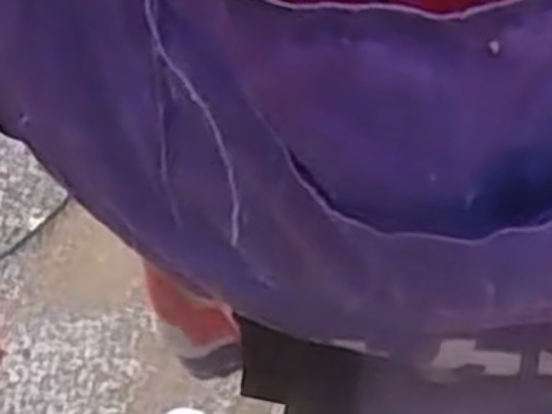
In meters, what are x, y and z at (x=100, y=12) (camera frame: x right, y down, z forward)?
(-0.042, -0.047, 0.253)

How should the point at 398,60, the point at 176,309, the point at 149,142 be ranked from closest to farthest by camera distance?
the point at 398,60
the point at 149,142
the point at 176,309

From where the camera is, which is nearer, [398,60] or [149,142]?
[398,60]

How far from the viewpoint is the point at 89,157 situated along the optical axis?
0.304m

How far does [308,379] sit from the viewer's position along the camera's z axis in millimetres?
432

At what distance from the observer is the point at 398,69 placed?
0.599 feet

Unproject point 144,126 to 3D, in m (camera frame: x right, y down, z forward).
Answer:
(-0.034, -0.021, 0.276)

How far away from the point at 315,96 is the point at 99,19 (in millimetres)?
84

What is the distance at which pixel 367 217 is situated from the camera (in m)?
0.216

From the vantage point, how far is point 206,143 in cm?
26.2

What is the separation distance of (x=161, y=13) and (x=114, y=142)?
63 millimetres

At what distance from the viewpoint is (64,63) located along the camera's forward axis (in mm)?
277

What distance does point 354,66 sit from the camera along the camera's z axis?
0.184 m

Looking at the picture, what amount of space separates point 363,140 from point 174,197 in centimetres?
10.5

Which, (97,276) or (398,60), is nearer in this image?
(398,60)

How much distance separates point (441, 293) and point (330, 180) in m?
0.056

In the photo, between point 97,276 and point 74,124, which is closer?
point 74,124

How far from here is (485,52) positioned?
174 mm

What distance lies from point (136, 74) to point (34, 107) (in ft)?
0.168

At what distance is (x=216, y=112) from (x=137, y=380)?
48.16 inches

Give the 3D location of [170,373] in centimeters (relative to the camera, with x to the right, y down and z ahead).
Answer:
(-14.0, 22.5, 142.2)

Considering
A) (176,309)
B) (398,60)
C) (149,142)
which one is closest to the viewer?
(398,60)

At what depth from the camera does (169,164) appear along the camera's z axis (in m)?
0.282
